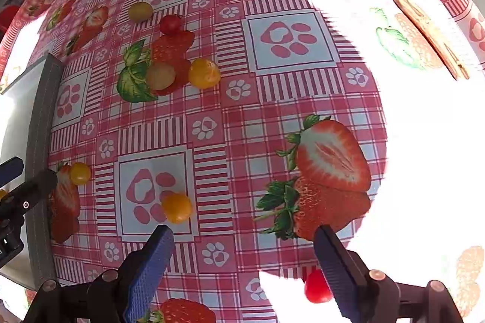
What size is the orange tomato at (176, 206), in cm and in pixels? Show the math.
Actual size ≈ 2.1 cm
Endpoints: (170, 194), (184, 221)
Size in pixels = √((184 − 170)² + (221 − 194)²) = 30 px
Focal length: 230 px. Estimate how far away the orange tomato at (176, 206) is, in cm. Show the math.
Depth = focal length × actual size / size in pixels = 230 × 2.1 / 30 = 16.1 cm
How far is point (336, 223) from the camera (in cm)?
14.8
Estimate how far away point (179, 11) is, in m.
0.203
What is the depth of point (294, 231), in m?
0.153
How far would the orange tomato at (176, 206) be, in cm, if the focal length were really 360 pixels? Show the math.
Depth = focal length × actual size / size in pixels = 360 × 2.1 / 30 = 25.2 cm
